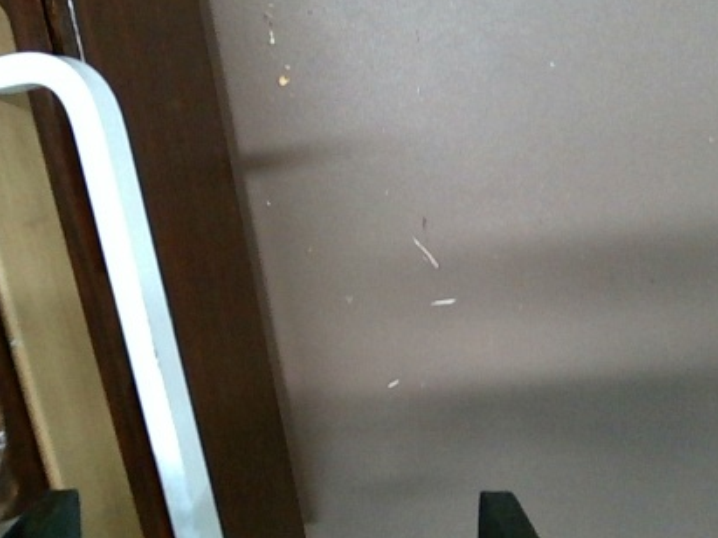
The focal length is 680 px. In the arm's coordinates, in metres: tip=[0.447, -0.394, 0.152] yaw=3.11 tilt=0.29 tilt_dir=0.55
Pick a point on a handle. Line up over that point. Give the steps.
Handle: at (135, 332)
Going straight down, the gripper lands at: (385, 302)
Error right in the image ≈ -0.039 m
Error up in the image ≈ 0.040 m, ignoring height (the point only appears below the landing spot because of the viewpoint)
Image right, in the arm's axes = (cos(yaw), sin(yaw)) = (cos(3.11), sin(3.11)) = (-1.000, 0.032)
Image up, in the arm's axes = (-sin(yaw), cos(yaw)) = (-0.032, -1.000)
Move = error right · image right + error up · image up = -0.039 · (-1.000, 0.032) + 0.040 · (-0.032, -1.000) = (0.038, -0.041) m
Goal = tip + move = (0.447, -0.394) + (0.038, -0.041) = (0.485, -0.435) m
Distance to move = √(0.038² + (-0.041)²) = 0.056 m
Lined up already (within 0.02 m)? 0.056 ≥ 0.02, so no
